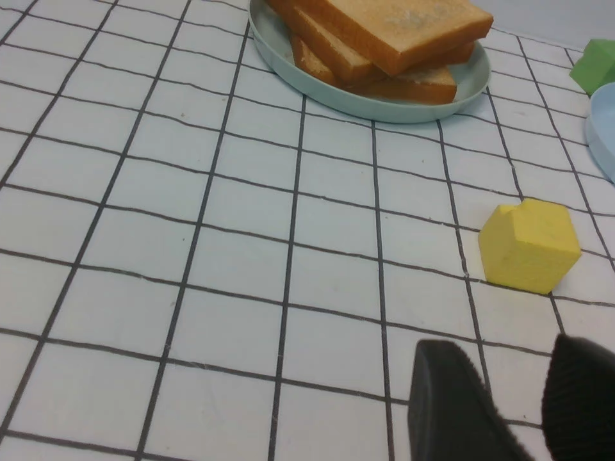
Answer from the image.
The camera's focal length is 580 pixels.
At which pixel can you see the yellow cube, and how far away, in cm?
x=528, y=246, 29.3 cm
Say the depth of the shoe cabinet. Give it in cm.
The camera can't see the shoe cabinet from here.
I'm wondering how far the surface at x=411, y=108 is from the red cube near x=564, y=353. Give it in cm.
I don't see the red cube anywhere in the frame.
